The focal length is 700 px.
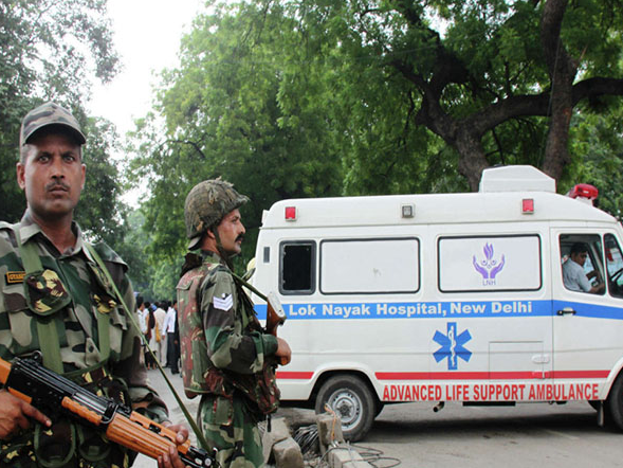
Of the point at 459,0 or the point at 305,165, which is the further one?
the point at 305,165

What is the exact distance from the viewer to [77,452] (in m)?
2.07

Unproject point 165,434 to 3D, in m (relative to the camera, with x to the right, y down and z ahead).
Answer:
(-0.45, 0.62, 2.17)

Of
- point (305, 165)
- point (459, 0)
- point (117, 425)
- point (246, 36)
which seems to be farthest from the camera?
point (305, 165)

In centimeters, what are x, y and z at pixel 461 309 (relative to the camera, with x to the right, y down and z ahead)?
(178, 90, 824)

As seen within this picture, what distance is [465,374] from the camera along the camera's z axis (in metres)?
8.17

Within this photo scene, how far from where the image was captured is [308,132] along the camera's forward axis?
1075 inches

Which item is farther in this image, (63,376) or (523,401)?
(523,401)

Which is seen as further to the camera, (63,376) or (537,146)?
(537,146)

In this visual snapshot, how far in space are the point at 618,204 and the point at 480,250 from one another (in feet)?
77.4

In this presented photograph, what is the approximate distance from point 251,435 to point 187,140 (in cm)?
2654

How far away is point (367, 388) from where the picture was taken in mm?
8408

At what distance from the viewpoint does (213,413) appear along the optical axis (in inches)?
128

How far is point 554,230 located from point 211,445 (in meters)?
6.17

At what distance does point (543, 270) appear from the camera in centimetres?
820

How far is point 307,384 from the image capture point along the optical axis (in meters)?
8.34

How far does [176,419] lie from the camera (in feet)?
31.2

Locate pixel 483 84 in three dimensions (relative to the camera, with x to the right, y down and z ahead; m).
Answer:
(3.91, -3.39, 15.79)

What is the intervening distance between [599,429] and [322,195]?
1955 centimetres

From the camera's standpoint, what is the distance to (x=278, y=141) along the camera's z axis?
2706cm

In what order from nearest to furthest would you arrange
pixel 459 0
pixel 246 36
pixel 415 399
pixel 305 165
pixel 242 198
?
1. pixel 242 198
2. pixel 415 399
3. pixel 459 0
4. pixel 246 36
5. pixel 305 165

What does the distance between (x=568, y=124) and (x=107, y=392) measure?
12.0 m

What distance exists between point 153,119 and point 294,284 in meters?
23.8
